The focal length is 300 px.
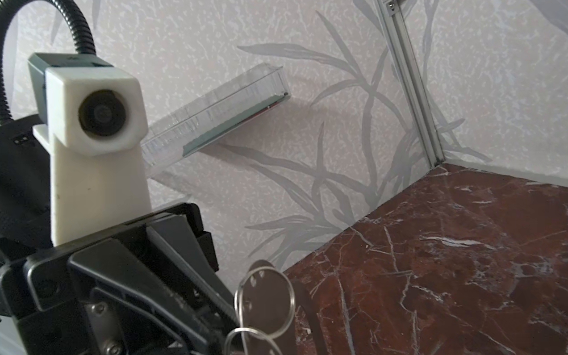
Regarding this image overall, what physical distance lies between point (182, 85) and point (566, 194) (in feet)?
2.33

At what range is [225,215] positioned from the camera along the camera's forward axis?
2.339 feet

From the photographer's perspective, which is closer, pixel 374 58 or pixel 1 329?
pixel 1 329

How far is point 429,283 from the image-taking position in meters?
0.47

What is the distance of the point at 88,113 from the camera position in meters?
0.13

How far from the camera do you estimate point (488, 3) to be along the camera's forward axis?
0.53 metres

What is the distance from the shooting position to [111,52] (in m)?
0.60

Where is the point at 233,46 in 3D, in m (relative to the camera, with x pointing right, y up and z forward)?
(-0.109, 0.256, 0.658)

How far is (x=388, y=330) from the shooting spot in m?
0.43

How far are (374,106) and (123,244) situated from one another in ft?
2.35

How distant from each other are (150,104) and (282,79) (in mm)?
281

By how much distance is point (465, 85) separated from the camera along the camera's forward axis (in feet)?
2.12

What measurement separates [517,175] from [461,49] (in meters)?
0.25

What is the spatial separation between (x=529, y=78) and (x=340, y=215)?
44.9 cm

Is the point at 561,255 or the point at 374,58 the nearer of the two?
the point at 561,255

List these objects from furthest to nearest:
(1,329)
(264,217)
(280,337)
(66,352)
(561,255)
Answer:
(264,217) > (561,255) > (1,329) > (66,352) > (280,337)

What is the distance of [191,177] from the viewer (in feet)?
2.22

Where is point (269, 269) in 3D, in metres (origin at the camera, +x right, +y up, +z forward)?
(-0.006, -0.032, 0.108)

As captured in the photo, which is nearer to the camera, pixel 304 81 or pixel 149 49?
pixel 149 49

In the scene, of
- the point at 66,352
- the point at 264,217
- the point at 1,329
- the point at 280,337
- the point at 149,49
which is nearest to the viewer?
the point at 280,337

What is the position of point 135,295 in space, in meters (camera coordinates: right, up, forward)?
(-0.059, -0.044, 0.116)

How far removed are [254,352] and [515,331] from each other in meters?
0.40

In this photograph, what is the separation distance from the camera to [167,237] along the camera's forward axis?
0.15 m
